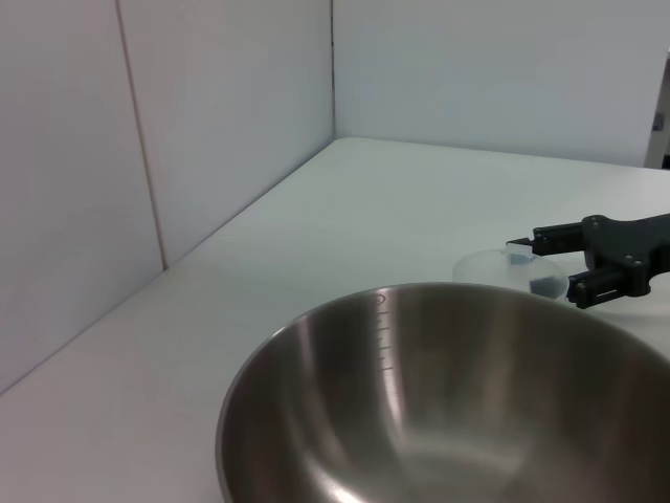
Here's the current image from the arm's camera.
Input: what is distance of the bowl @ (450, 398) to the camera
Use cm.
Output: ~38.8 centimeters
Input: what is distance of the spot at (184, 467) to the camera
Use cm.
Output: ~38.1 centimeters
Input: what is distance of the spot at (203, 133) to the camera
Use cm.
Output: ~60.8 centimeters
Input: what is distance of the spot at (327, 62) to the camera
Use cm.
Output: ~82.7 centimeters
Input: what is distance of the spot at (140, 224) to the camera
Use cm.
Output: ~54.8 centimeters
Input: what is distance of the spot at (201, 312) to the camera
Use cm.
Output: ~52.3 centimeters
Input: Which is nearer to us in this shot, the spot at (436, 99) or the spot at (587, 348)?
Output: the spot at (587, 348)
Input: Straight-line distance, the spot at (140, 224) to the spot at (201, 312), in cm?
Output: ~9.6 centimeters
